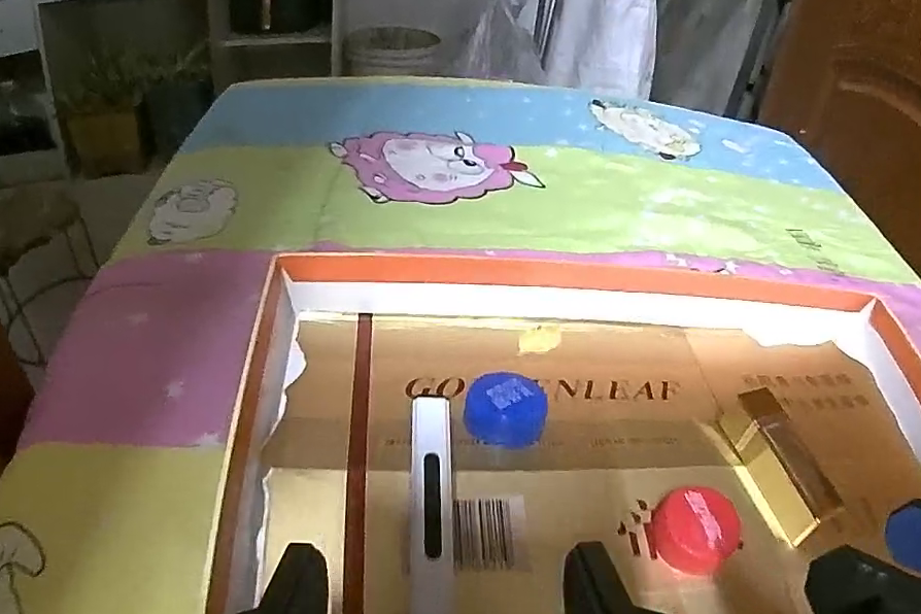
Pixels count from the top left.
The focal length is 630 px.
To widen the gap between the blue cap near (506, 406) and the red cap near (694, 522) by moving only the red cap near (694, 522), should it be shoved left or right in the image? -> right
When the red cap near (694, 522) is pulled away from the blue cap near (506, 406), which side of the red cap near (694, 522) goes last, right or left? -> left
If the screen darkens row by row starting at the bottom, which of the red cap near (694, 522) or the blue cap near (506, 406) goes dark first? -> the red cap
